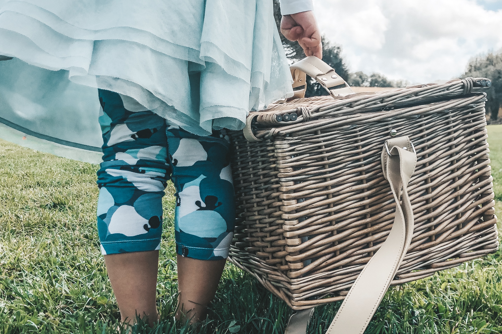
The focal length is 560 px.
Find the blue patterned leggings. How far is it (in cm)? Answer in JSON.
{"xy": [148, 180], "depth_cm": 88.9}
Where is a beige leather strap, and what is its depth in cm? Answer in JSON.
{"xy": [358, 297], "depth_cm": 78.5}
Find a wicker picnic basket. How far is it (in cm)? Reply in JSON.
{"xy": [358, 204], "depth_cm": 84.6}
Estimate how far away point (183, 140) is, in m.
0.898
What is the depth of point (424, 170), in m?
0.902
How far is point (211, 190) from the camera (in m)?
0.909
